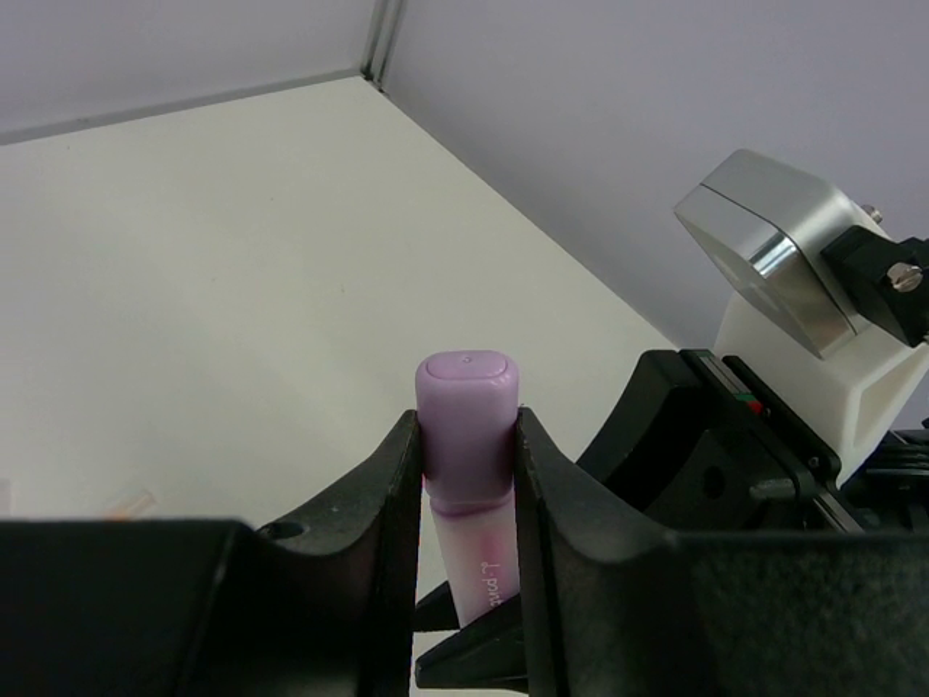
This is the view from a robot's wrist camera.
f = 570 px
Query: Does the stubby light purple cap measure less than 4cm from side to side?
Result: yes
Query: distance from camera to the stubby light purple cap?
Result: approximately 12.6cm
